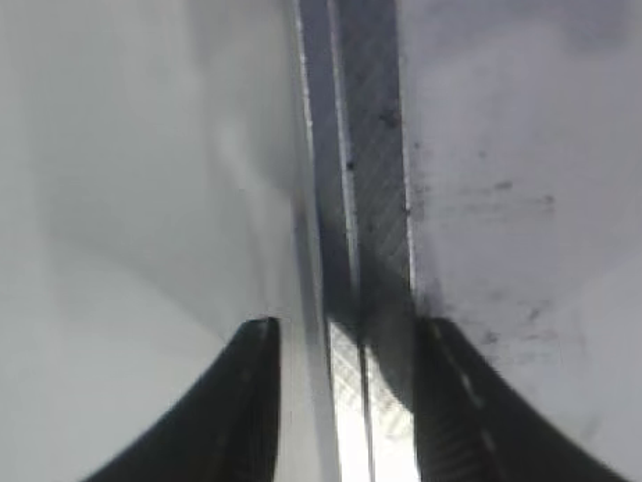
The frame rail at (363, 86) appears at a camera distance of 10.5 cm.
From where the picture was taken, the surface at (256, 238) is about 11.6 cm away.
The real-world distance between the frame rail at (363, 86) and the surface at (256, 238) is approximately 3.1 cm.
